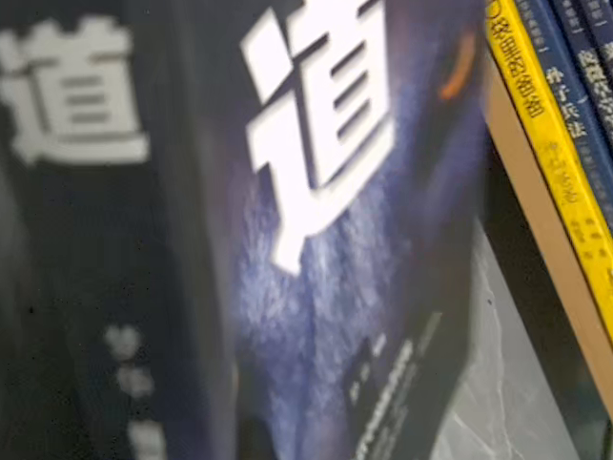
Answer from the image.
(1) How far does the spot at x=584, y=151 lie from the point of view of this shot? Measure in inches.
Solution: 10.2 in.
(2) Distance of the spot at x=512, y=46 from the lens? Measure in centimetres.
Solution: 25.0 cm.
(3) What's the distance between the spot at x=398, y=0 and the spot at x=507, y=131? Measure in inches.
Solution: 5.7 in.
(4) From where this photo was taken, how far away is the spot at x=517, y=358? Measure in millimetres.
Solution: 305 mm.
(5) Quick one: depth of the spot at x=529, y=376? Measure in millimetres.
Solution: 310 mm.
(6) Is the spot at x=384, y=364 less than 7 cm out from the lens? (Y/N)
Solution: N.
